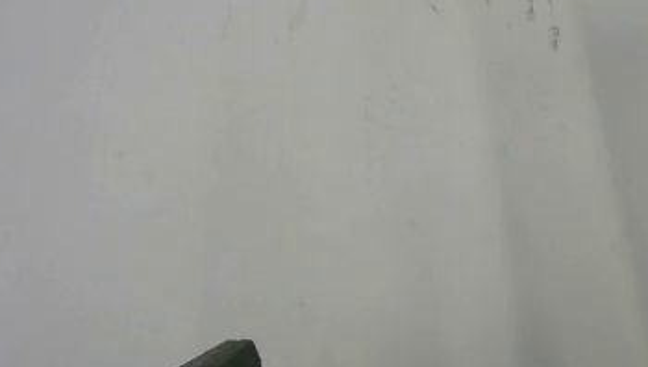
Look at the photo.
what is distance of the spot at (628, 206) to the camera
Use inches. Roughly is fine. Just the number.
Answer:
9
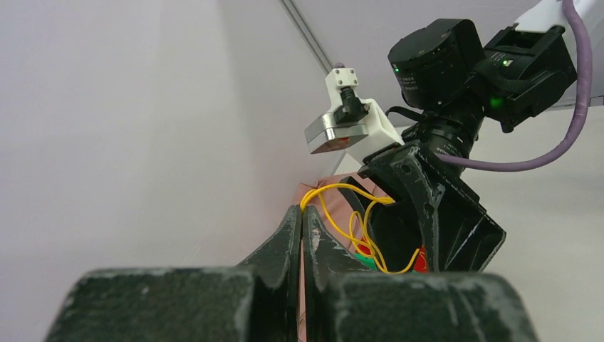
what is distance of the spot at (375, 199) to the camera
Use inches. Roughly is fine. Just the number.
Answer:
11
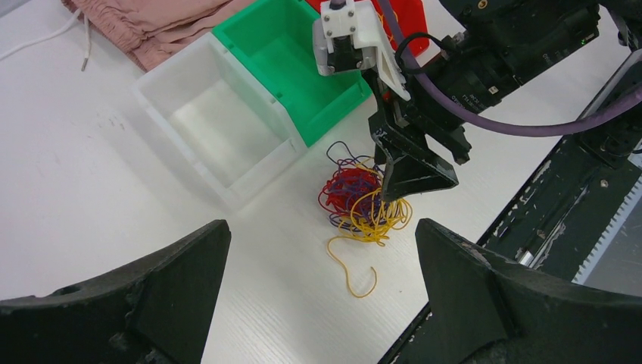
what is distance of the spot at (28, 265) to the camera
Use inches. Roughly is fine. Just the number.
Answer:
15
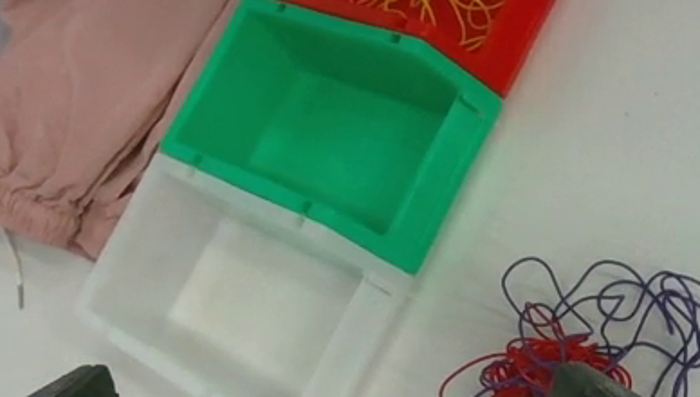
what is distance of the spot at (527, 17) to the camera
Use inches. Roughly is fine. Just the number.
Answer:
19
